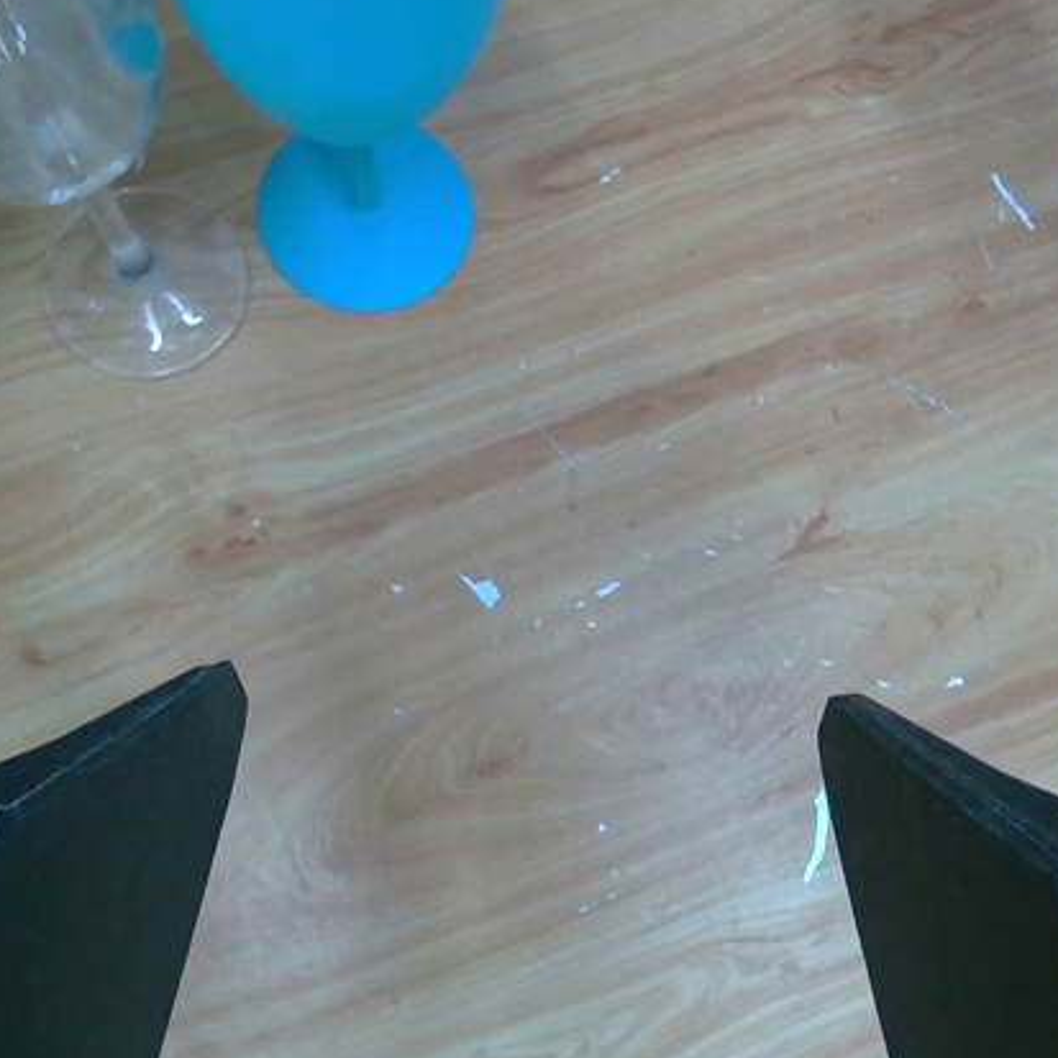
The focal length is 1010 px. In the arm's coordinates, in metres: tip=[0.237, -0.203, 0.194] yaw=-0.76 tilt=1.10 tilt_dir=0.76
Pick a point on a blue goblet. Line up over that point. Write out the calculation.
Blue goblet: pixel (349, 49)
Going straight down, the gripper lands at: (475, 760)
Error right in the picture ≈ -0.039 m
Error up in the picture ≈ 0.141 m
Picture right, in the arm's axes = (cos(yaw), sin(yaw)) = (cos(-0.76), sin(-0.76)) = (0.725, -0.689)
Picture up, in the arm's axes = (-sin(yaw), cos(yaw)) = (0.689, 0.725)
Move = error right × picture right + error up × picture up = -0.039 × (0.725, -0.689) + 0.141 × (0.689, 0.725) = (0.069, 0.129) m
Target = tip + move = (0.237, -0.203) + (0.069, 0.129) = (0.306, -0.074) m
Distance to move = √(0.069² + 0.129²) = 0.146 m
Lined up already (within 0.02 m)? 0.146 ≥ 0.02, so no
